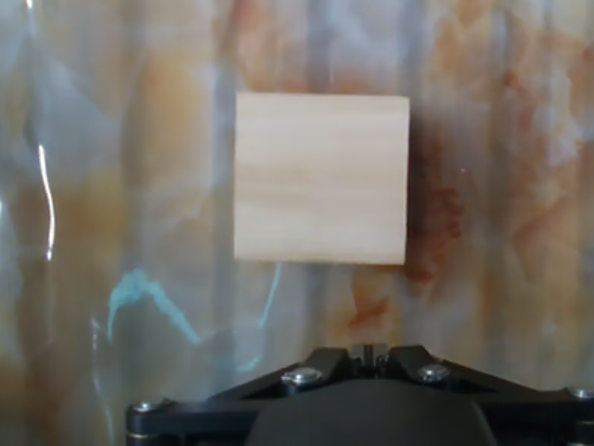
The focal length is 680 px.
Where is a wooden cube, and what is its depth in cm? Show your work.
Position in the image: (321, 143)
Opposite edges: (236, 176), (406, 180)
Size in pixels = sqrt((406 - 236)**2 + (180 - 176)**2) = 170 px
Actual size ~ 5.9 cm
Depth = focal length * actual size / size in pixels = 680 * 5.9 / 170 = 23.6 cm
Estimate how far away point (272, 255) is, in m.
0.238
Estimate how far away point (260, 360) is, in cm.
29.7
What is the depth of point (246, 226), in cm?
23.8
